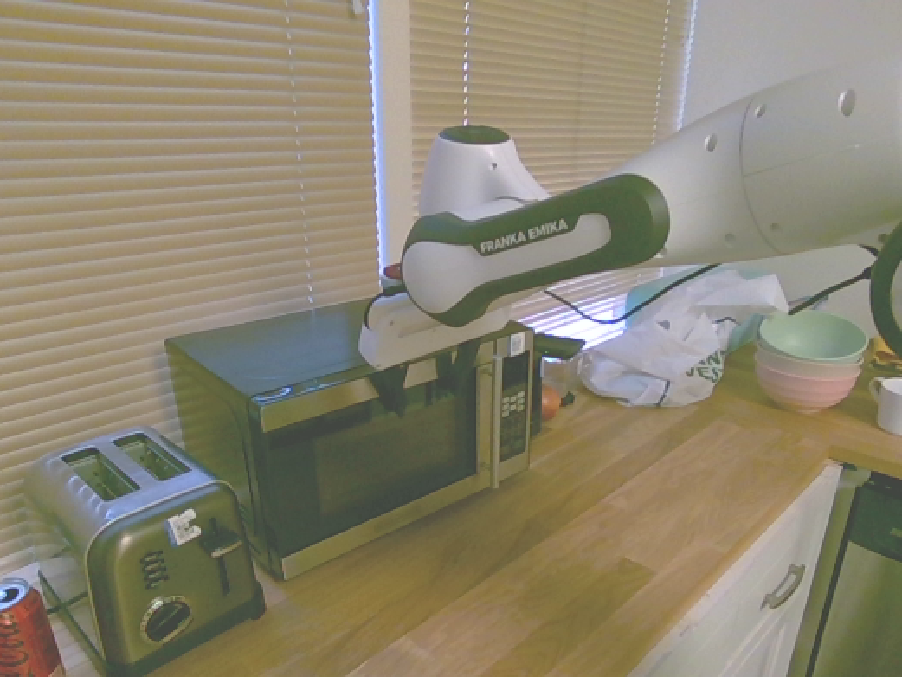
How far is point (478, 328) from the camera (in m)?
0.823
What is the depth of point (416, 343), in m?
0.772
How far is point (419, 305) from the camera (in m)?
0.606
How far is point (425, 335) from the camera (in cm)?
77.2
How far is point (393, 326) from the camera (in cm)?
73.1
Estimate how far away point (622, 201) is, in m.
0.459
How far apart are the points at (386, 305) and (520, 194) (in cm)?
18.6
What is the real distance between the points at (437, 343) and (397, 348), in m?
0.057
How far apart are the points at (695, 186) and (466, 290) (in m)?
0.196
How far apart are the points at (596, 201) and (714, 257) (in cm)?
9.0
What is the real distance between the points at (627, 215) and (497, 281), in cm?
12.1
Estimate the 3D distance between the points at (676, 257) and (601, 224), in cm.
5.7
